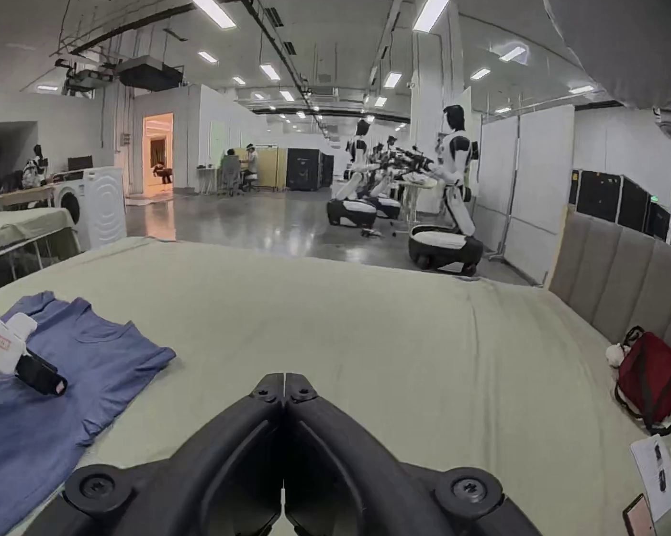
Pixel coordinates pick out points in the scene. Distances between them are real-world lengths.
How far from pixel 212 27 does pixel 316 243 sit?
24.047ft

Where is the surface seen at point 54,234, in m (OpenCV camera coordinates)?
(-1.912, -0.233, 1.158)

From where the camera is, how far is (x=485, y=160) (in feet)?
11.192

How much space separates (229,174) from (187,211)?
2152mm

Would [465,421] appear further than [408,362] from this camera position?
No

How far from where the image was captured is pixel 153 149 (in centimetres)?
612.8

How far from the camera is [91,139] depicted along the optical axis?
456.4 centimetres

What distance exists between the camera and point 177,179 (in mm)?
6170

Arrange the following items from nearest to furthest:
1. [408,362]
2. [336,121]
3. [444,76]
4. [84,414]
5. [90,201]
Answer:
[84,414]
[408,362]
[90,201]
[444,76]
[336,121]

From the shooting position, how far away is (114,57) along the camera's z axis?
3721mm

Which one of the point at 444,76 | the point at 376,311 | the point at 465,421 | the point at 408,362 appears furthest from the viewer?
the point at 444,76

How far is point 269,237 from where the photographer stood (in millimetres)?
3088

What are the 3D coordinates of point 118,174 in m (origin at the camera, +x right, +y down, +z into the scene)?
(-2.162, -0.972, 2.028)

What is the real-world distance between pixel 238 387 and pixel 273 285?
15.93 inches

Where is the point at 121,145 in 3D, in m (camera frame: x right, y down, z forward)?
(-5.730, -3.443, 5.328)

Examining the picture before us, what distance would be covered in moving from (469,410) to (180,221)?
13.603ft

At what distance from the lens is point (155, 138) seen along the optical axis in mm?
6016

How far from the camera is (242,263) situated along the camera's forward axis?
892mm

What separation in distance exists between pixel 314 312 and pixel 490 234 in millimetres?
3500

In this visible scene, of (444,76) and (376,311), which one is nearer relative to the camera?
(376,311)

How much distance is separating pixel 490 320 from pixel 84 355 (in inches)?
38.04

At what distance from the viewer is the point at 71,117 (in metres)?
3.761

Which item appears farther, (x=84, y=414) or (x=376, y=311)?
(x=376, y=311)
